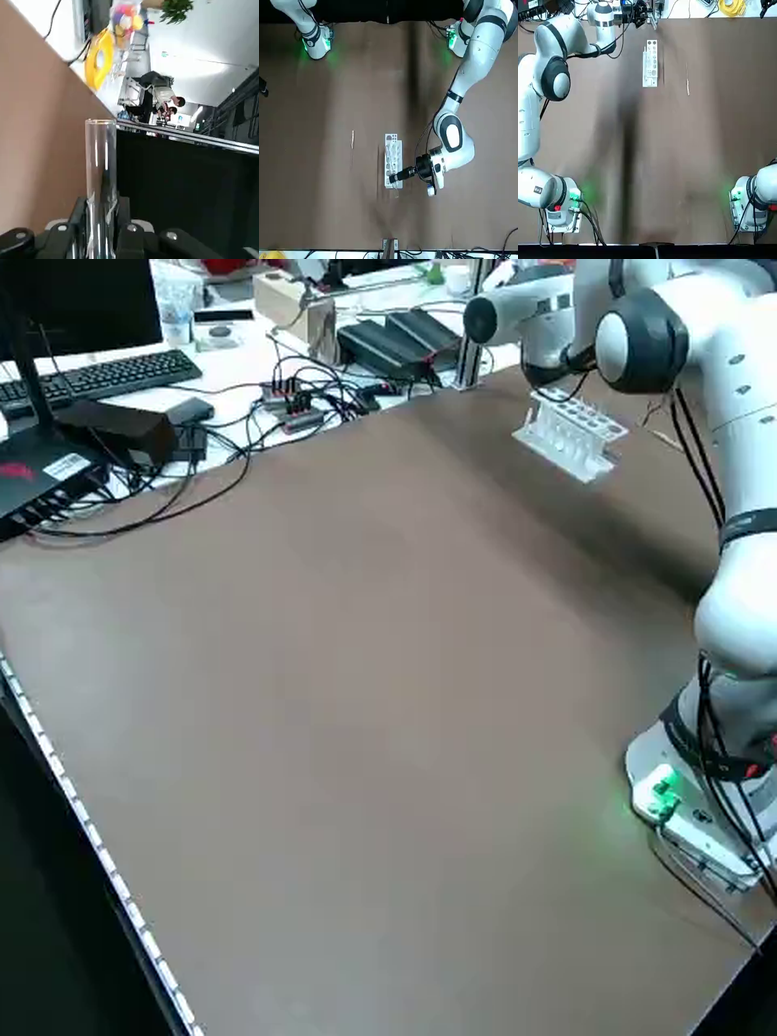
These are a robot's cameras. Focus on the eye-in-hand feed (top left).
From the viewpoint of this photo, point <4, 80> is 1.3 ft away.
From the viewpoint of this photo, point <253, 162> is 4.2 ft away.
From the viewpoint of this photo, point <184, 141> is 4.5 ft away.
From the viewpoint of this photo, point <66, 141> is 2.4 ft away.
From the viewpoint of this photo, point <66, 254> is 0.3 ft away.
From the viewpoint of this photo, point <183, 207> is 4.3 ft away.
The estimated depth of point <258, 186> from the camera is 4.1 ft.
